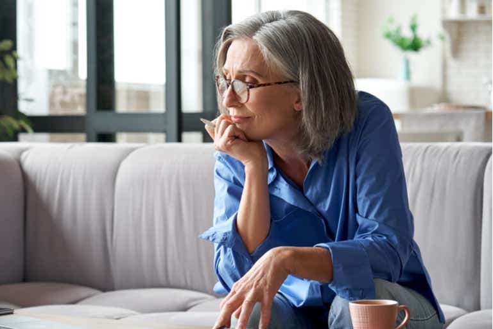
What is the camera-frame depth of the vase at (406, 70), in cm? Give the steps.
Opposite edges: (406, 55), (406, 82)
Actual size parallel to the image plane ≈ 25.7 cm
Size in the image = 82 - 55 = 27 px
Focal length ≈ 930 px
Depth = focal length × actual size / size in the image = 930 × 25.7 / 27 = 885.2 cm
